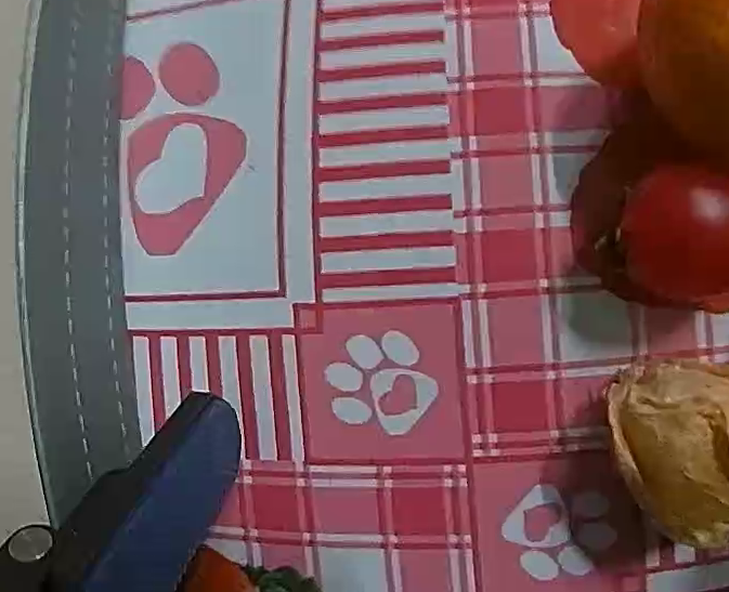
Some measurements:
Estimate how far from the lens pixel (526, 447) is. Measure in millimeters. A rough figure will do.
It's about 111 millimeters away.
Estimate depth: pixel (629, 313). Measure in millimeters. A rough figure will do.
I'd say 108 millimeters.
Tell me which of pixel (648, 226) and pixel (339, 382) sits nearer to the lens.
pixel (648, 226)
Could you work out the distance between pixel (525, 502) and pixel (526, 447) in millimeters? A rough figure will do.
The distance is about 10 millimeters.
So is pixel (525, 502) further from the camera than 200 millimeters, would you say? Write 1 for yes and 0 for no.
0
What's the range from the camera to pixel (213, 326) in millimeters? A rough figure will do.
Its depth is about 125 millimeters.
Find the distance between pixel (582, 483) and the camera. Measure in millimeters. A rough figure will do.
108 millimeters or so.
